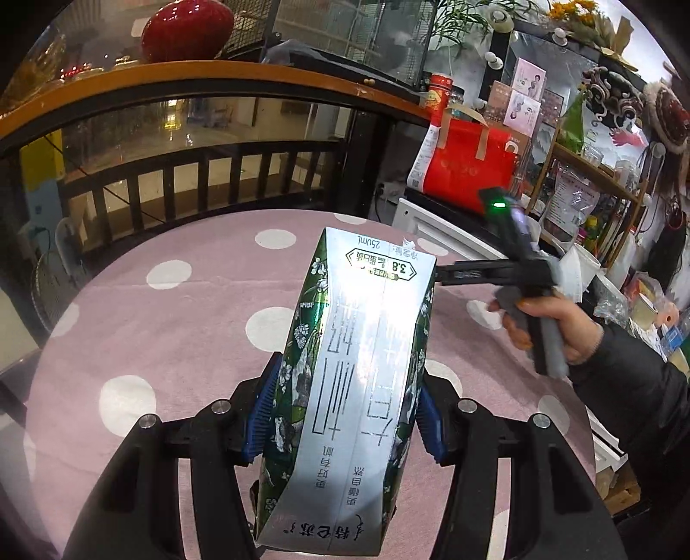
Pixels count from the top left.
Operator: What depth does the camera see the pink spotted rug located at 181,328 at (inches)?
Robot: 10.1 inches.
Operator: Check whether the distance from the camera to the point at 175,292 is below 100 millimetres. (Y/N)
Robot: N.
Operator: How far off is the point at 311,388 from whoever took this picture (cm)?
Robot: 7.9 centimetres.
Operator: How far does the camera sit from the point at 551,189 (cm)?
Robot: 64.5 centimetres.
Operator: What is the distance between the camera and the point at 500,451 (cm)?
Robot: 6.1 centimetres.
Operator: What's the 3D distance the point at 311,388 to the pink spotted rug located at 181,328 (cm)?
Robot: 25.0 centimetres.
